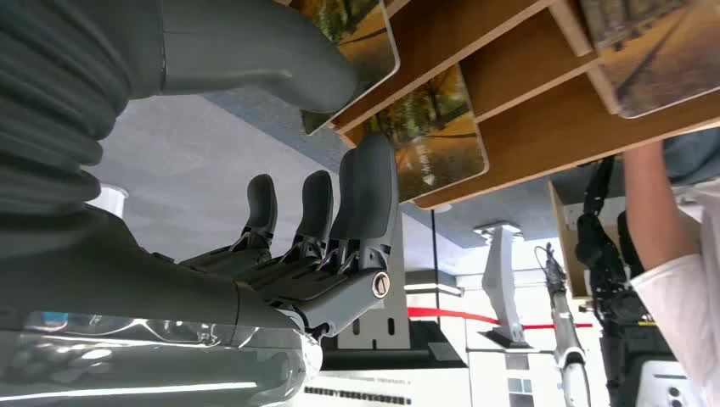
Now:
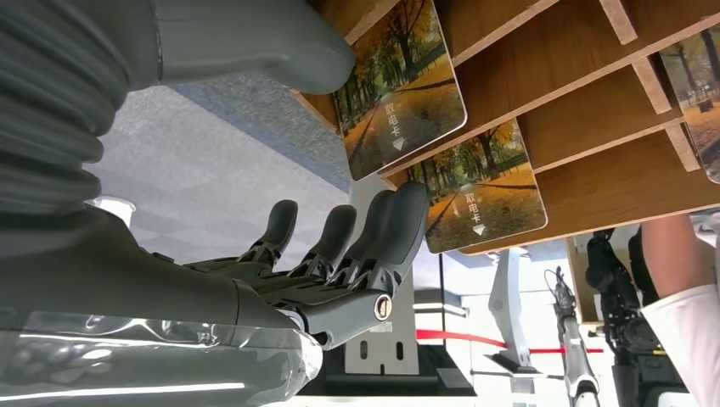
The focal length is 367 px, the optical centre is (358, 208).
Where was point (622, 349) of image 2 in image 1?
[610, 322]
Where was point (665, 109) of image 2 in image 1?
[584, 52]
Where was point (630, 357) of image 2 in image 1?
[617, 329]
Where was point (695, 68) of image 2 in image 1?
[610, 9]
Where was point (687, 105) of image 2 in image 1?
[602, 46]
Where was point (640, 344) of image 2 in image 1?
[626, 316]
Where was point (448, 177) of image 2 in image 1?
[401, 132]
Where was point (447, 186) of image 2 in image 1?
[400, 140]
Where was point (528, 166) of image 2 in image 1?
[470, 115]
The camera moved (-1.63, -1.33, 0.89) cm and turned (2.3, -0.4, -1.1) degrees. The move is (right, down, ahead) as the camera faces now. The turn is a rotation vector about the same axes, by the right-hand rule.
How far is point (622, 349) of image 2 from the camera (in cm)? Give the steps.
In image 1: (610, 322)
Lens distortion: small
With the camera's turn undone = (610, 322) rotated by (-2.3, 0.4, 1.1) degrees = (615, 344)
Shift in x = 615 − 622 = -7 px, too small to triangulate
Depth ≈ 105.2 cm
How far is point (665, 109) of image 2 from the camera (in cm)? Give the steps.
In image 1: (584, 52)
Lens distortion: small
With the camera's turn undone = (584, 52) rotated by (-2.3, 0.4, 1.1) degrees = (587, 73)
Shift in x = 587 − 665 = -78 px
Pixels from centre = 587 − 358 = 229 px
Depth = (focal length × move right − pixels from centre × move ahead) / shift = (367 × (-1.63) − 229 × 0.89) / (-78) = (-598.21 − 203.81) / (-78) = -802.02 / (-78) = 10.3 cm
